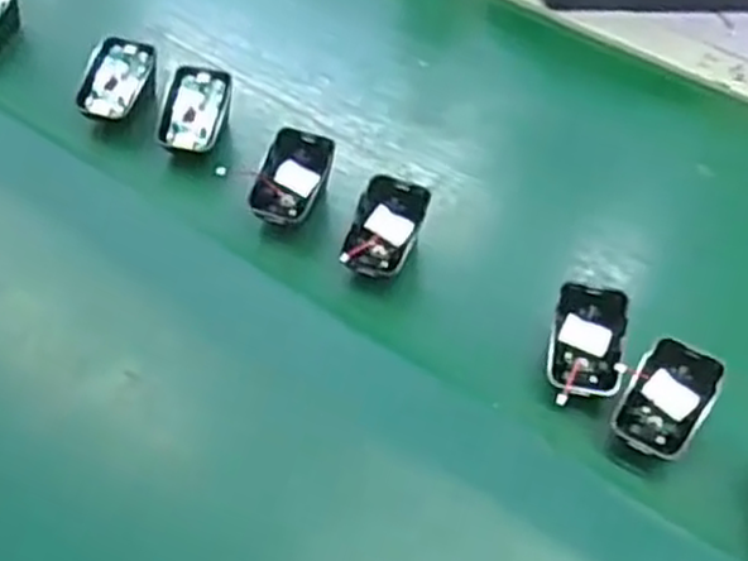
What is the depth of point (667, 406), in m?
0.506
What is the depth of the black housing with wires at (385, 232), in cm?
58.8
